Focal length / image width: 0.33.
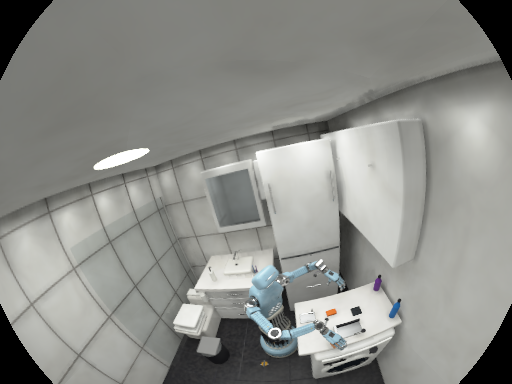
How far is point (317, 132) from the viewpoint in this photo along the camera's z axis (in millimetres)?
1963

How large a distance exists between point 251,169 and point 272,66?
167.8cm

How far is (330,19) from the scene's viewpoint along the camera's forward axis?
16.4cm

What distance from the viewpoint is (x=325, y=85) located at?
0.563 m

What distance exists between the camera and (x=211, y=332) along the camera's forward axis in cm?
168.3

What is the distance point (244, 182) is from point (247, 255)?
1.130 metres

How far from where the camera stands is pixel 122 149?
0.687 meters

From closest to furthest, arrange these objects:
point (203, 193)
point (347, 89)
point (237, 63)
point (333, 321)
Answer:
point (237, 63)
point (347, 89)
point (333, 321)
point (203, 193)

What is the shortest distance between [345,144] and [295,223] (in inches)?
35.25

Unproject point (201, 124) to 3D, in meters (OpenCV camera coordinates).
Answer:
(-0.297, -0.368, 0.834)

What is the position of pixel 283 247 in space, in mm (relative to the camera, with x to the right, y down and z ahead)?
(296, 597, 1726)

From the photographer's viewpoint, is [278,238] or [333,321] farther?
[278,238]

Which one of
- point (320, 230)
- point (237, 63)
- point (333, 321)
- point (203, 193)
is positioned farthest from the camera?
point (203, 193)

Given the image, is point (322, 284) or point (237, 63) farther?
point (322, 284)

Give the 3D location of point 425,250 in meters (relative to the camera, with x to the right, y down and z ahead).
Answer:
(0.995, 0.343, 0.581)

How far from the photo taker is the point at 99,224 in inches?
46.05

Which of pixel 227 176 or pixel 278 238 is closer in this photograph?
pixel 278 238

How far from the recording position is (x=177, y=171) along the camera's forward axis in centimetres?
227.4

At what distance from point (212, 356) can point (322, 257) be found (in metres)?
1.777

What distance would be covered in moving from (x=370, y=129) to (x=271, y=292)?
131.6 centimetres

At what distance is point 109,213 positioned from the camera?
1.335 meters

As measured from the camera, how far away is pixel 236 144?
2108 mm

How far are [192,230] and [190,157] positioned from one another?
114.2 centimetres
